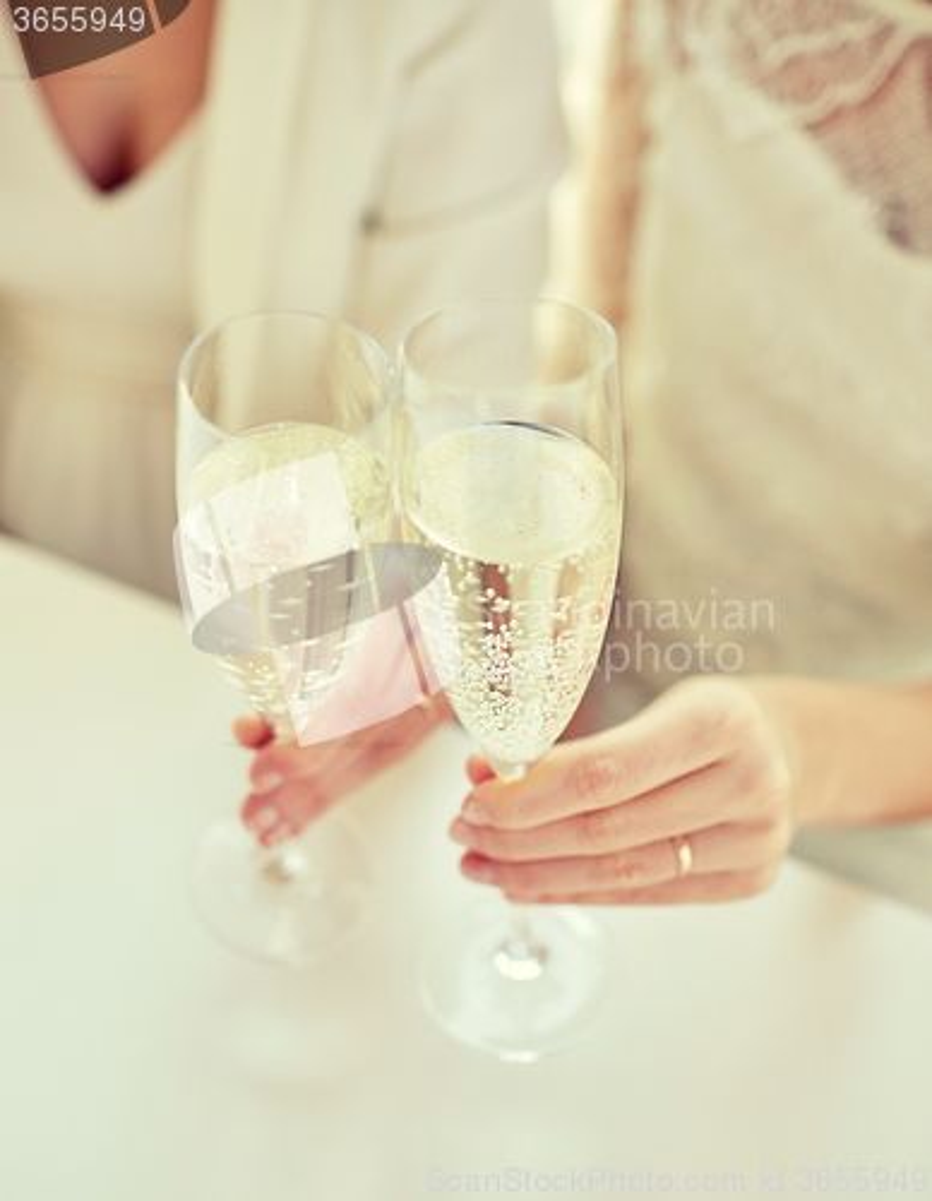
distance camera to the champagne glass base near [510, 993] - 21.4 inches
range to the point at [748, 464] - 28.0 inches
camera range to the champagne flute near [512, 611] - 16.9 inches
line length the champagne glass base near [510, 993] to the champagne glass stem near [522, 925] - 1.0 inches
range to the champagne glass stem near [522, 925] - 22.0 inches
nearer the camera, the point at [856, 969] or the point at [272, 106] - The point at [856, 969]
